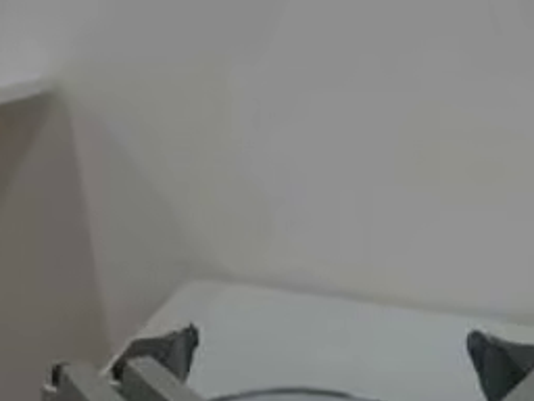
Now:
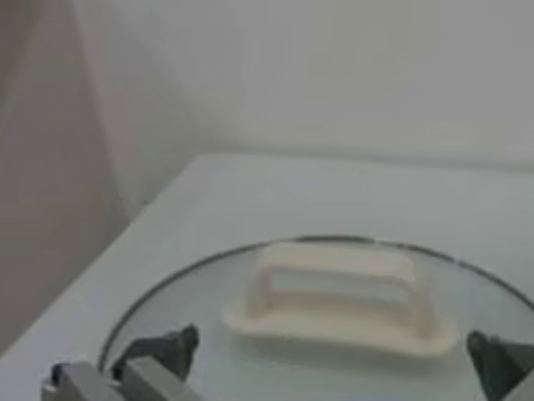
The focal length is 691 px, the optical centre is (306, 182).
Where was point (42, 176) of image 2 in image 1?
[28, 289]
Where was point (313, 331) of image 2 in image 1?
out of view
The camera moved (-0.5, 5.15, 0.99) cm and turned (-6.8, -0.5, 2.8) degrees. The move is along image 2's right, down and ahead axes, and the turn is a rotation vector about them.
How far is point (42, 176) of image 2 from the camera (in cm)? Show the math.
In image 1: (28, 289)
Lens distortion: small
Without the rotation = (28, 289) rotated by (6.8, 0.5, -2.8) degrees = (42, 219)
Disparity in y = 219 - 176 = 43 px
Pixels from centre = 219 - 182 = 37 px
Depth = (focal length × move down - pixels from centre × move ahead) / disparity = (691 × 5.15 - 37 × 0.99) / 43 = (3558.65 - 36.63) / 43 = 3522.02 / 43 = 81.9 cm
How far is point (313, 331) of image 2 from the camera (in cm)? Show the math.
In image 1: out of view, so can't triangulate
Depth ≈ 38.6 cm
